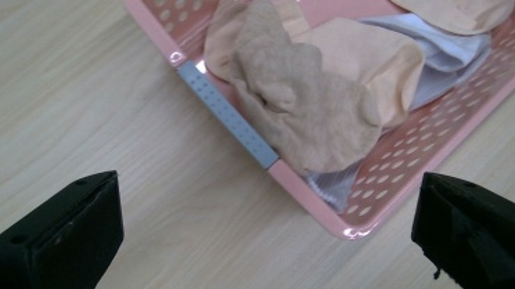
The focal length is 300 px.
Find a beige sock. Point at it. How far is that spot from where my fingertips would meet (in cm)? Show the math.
Where the fingertips would meet: pixel (265, 186), depth ~ 11.4 cm
Beige sock: pixel (309, 108), depth ~ 20.4 cm
Ahead = object depth - fingertip depth = 20.4 - 11.4 = 9.0 cm
Right of the fingertips ~ 3.8 cm
Down from the fingertips ~ -4.7 cm
Total distance = sqrt(ahead**2 + right**2 + down**2) = sqrt(9.0**2 + 3.8**2 + (-4.7)**2) = 10.8 cm
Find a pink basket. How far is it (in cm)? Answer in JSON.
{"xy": [416, 145], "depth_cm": 21.0}
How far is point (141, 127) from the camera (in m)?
0.253
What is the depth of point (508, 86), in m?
0.188
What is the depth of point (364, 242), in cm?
25.3
